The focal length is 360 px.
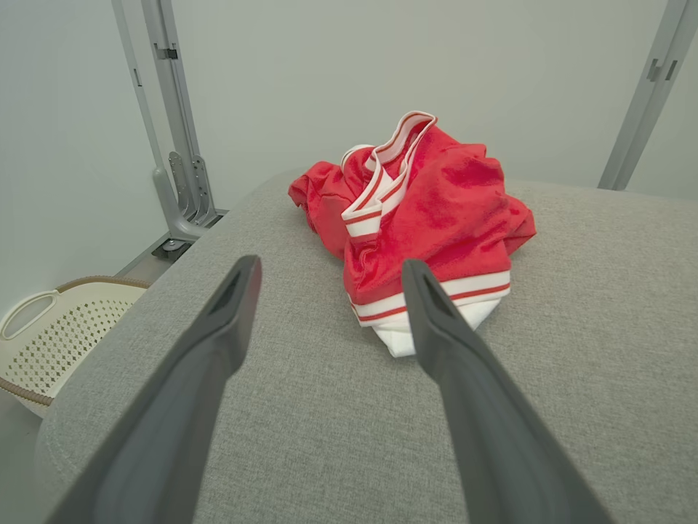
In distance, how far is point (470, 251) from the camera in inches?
9.71

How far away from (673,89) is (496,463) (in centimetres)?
88.4

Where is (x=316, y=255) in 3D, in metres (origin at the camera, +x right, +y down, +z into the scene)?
(-0.030, -0.006, 0.326)

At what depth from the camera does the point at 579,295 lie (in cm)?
28.5

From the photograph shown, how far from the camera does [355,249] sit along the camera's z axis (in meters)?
0.246

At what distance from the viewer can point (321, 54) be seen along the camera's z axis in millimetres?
705

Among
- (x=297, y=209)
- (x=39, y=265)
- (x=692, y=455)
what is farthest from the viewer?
(x=39, y=265)

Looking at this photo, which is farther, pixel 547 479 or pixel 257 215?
pixel 257 215

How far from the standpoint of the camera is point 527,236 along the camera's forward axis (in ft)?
1.011

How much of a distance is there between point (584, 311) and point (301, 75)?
69.2 centimetres

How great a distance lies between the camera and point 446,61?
0.674 meters

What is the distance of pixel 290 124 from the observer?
2.626 feet

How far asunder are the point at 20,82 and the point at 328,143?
56.4cm

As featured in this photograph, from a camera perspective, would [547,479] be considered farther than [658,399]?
No

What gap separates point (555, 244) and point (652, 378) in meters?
0.142

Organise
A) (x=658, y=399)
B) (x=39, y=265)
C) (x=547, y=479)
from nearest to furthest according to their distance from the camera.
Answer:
(x=547, y=479), (x=658, y=399), (x=39, y=265)

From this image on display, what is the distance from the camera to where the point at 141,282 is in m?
0.604

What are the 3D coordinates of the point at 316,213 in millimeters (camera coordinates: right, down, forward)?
(-29, -43, 314)

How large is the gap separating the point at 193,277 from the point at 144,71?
649 mm

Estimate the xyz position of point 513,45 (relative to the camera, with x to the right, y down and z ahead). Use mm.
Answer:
(298, -392, 642)

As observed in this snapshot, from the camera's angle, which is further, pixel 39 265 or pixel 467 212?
pixel 39 265

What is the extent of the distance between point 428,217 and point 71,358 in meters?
0.693

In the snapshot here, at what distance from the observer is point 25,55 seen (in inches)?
18.73
